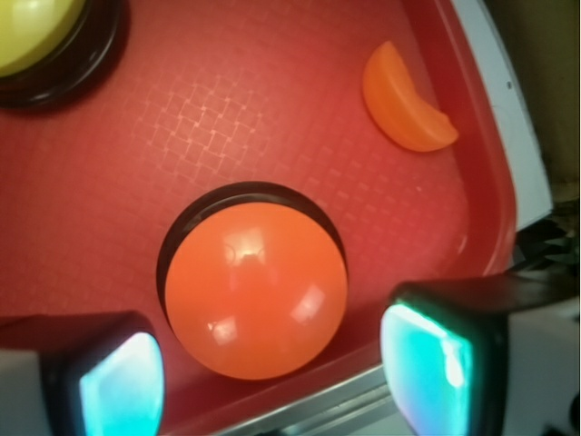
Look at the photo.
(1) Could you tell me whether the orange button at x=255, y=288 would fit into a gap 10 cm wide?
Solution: yep
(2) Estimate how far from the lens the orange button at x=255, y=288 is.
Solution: about 0.108 m
